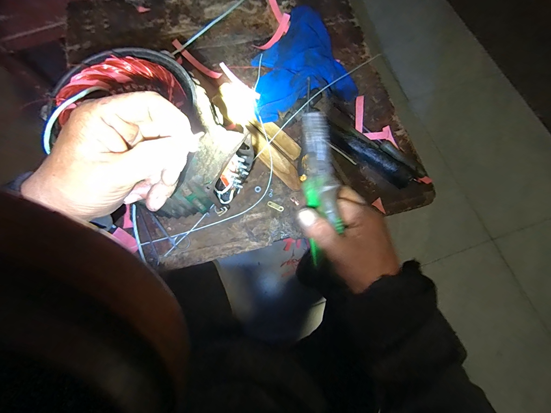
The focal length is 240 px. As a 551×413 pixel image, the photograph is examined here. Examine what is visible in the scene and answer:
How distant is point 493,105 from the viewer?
118.1 cm

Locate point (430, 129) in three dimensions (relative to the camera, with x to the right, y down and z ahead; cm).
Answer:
(86.3, -42.7, 135.6)

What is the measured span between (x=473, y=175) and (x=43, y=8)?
1.66 meters

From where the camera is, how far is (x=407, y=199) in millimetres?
493

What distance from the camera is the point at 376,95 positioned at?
57.6cm

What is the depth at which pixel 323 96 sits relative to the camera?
1.860ft

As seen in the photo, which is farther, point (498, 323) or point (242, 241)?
point (498, 323)

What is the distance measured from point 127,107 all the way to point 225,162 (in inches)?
5.77

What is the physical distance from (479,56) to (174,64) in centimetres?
163.7

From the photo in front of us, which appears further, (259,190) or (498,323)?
(498,323)

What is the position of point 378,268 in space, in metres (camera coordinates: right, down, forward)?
(0.101, 0.061, 0.239)

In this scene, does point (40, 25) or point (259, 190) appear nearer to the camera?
point (259, 190)

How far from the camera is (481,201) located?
1140 mm

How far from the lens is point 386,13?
160.8 centimetres

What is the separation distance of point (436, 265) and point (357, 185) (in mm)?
814

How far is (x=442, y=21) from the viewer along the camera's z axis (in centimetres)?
138.6

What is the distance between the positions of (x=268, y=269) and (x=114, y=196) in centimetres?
88.5

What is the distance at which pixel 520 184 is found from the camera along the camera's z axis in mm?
1069

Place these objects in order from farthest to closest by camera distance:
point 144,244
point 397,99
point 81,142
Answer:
point 397,99 → point 144,244 → point 81,142

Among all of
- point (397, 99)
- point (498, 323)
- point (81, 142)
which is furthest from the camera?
point (397, 99)

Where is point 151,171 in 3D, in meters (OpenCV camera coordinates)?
(-0.098, -0.027, 0.192)

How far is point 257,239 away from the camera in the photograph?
1.554ft

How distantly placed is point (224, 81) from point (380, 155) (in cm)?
39.1
